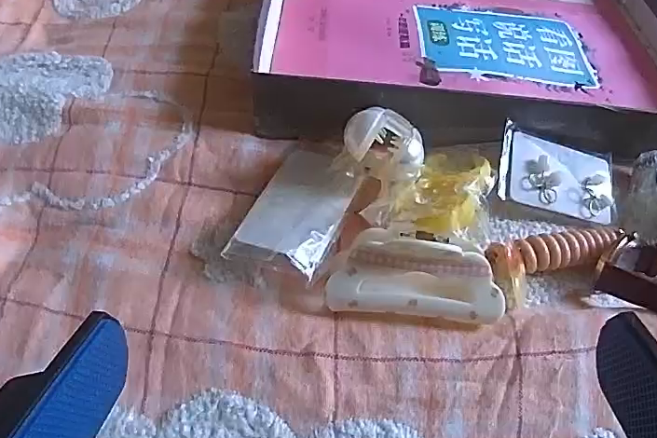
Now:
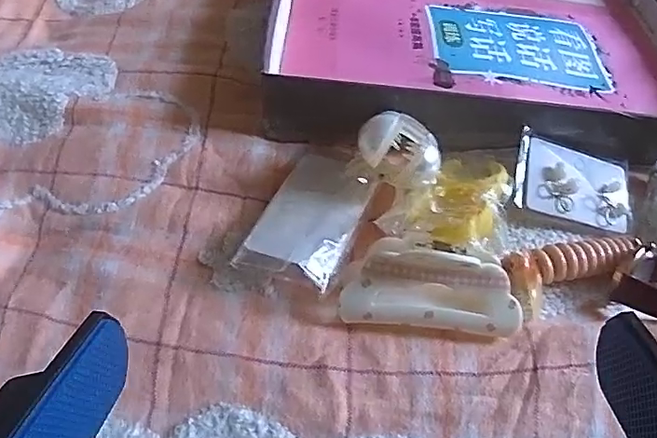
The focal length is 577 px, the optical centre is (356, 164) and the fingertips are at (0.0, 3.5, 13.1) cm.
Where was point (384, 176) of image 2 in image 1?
[369, 169]
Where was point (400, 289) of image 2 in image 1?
[384, 278]
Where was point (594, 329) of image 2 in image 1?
[578, 318]
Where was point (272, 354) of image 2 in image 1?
[262, 341]
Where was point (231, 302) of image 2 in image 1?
[222, 292]
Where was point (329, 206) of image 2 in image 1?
[317, 199]
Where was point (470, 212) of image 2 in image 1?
[452, 203]
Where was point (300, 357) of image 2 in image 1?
[289, 344]
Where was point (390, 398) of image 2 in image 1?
[376, 383]
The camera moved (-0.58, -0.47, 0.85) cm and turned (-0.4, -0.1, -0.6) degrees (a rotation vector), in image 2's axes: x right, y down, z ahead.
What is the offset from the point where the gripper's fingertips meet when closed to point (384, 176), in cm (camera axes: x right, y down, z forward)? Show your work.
Same point in image 1: (369, 169)
Lens distortion: small
With the camera's turn undone = (369, 169) rotated by (0.4, 0.1, 0.6) degrees = (370, 165)
Parallax in x = 370 − 384 = -14 px
Pixels from centre = 370 − 356 = 14 px
Depth = (focal length × move right − pixels from centre × move ahead) ÷ parallax = (577 × (-0.58) − 14 × 0.85) ÷ (-14) = (-334.66 − 11.9) ÷ (-14) = -346.56 ÷ (-14) = 24.8 cm
Right of the camera = (x − centre x) × depth ÷ focal length = (384 − 356) × 24.8 ÷ 577 = 1.2 cm
Down from the camera = (y − centre y) × depth ÷ focal length = (176 − 164) × 24.8 ÷ 577 = 0.5 cm
From the fingertips = (right, down, depth) − fingertips = (1.2, 0.5, 24.8) − (0.0, 3.5, 13.1) = (1.2, -3.0, 11.7) cm
Is that point where the fingertips would close? no
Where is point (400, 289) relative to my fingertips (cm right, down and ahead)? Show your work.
Same point in image 1: (384, 278)
Lens distortion: small
With the camera's turn undone = (384, 278) rotated by (0.4, 0.1, 0.6) degrees = (384, 274)
Parallax in x = 384 − 400 = -16 px
Pixels from centre = 384 − 356 = 28 px
Depth = (focal length × move right − pixels from centre × move ahead) ÷ parallax = (577 × (-0.58) − 28 × 0.85) ÷ (-16) = (-334.66 − 23.8) ÷ (-16) = -358.46 ÷ (-16) = 22.4 cm
Right of the camera = (x − centre x) × depth ÷ focal length = (400 − 356) × 22.4 ÷ 577 = 1.7 cm
Down from the camera = (y − centre y) × depth ÷ focal length = (289 − 164) × 22.4 ÷ 577 = 4.9 cm
From the fingertips = (right, down, depth) − fingertips = (1.7, 4.9, 22.4) − (0.0, 3.5, 13.1) = (1.7, 1.4, 9.3) cm
Is that point where the fingertips would close? no
